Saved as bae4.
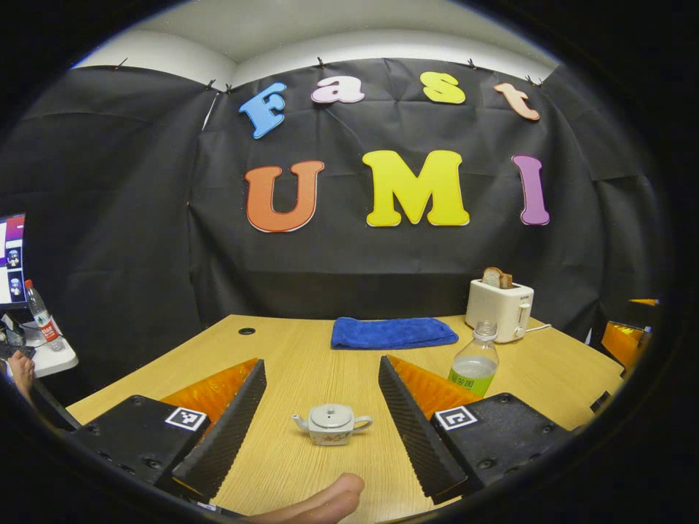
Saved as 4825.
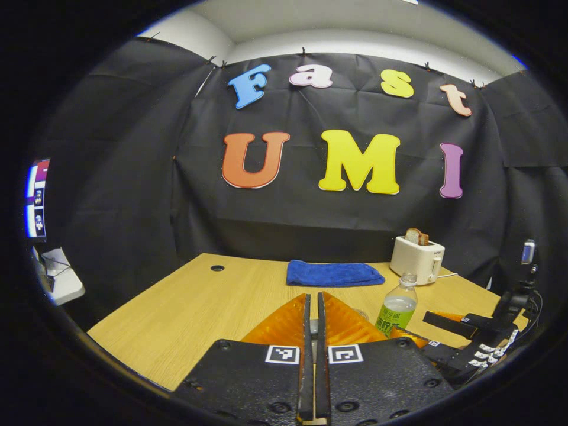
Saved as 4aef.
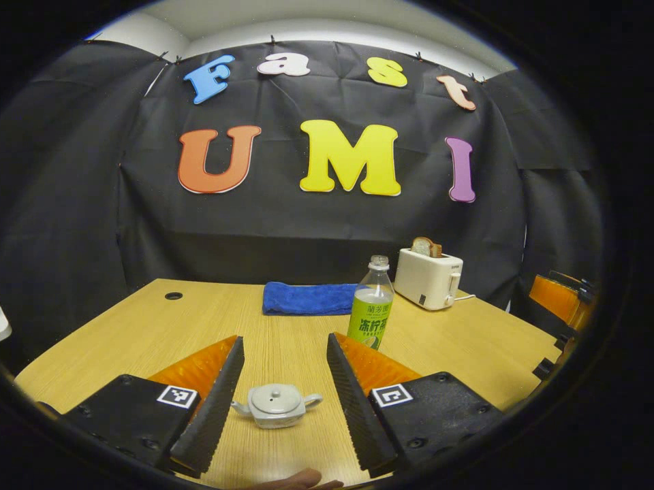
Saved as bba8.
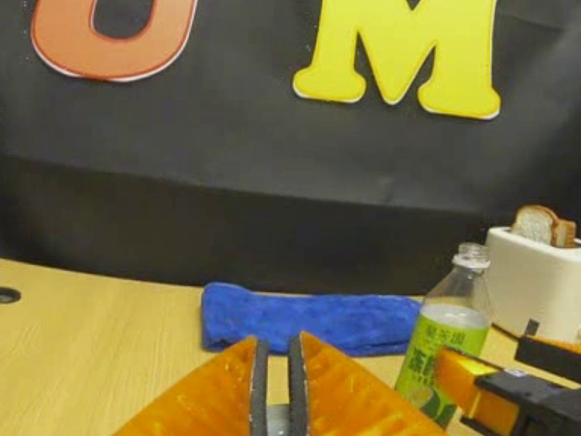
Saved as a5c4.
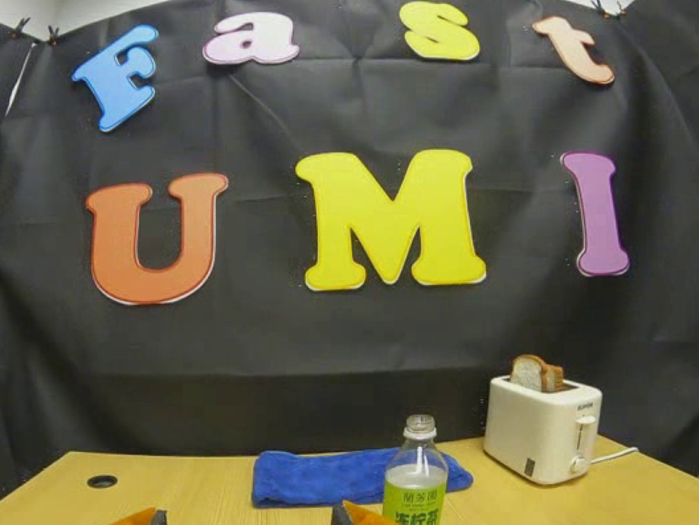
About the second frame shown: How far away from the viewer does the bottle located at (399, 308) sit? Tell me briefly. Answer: Close to 8.1 in.
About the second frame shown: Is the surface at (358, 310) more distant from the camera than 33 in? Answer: No.
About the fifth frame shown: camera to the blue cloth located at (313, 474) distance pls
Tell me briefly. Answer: 22.4 in or so.
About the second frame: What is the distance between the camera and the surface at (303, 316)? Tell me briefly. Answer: 4.0 in from the camera.
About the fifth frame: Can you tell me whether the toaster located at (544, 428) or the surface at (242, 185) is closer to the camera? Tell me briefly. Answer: The toaster located at (544, 428) is closer to the camera.
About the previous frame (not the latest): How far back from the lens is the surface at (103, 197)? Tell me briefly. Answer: 26.9 in, roughly.
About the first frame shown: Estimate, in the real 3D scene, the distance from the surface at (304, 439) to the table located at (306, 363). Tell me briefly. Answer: ~9.4 in
